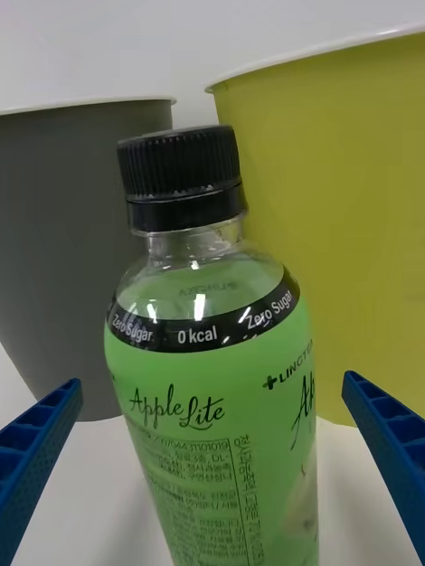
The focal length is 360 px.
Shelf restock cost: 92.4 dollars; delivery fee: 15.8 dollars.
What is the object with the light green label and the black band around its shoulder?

It is a plastic drink bottle.

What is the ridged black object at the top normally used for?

Sealing a bottle

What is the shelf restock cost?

92.4 dollars

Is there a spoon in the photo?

No, there isn't.

Depth order question: does the point at (16, 183) come after the green bottle located at (215, 371) going away from the camera? Reply YES or NO.

YES.

The black screw cap located at (183, 176) from the green bottle located at (215, 371), distance, in inches? Number only.

1.8

As seen in the photo, which lies farther from the camera: the point at (240, 545) or the black screw cap located at (183, 176)?

point at (240, 545)

